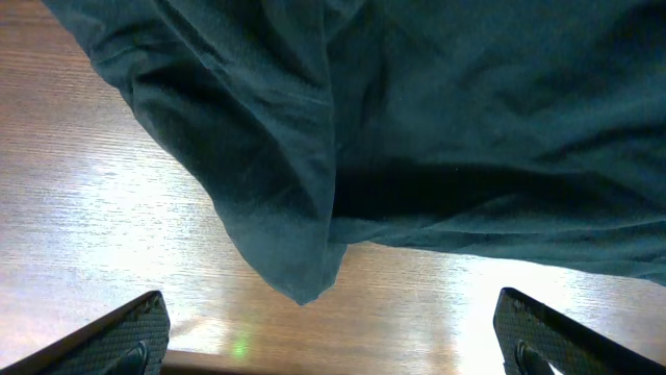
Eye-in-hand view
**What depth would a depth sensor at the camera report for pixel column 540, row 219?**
19.8 cm.

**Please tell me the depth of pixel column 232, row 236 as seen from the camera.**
21.0 cm.

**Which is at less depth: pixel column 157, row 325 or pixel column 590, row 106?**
Pixel column 157, row 325.

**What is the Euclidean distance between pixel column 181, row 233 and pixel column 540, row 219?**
24.2 cm.

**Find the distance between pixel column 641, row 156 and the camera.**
18.6 cm.

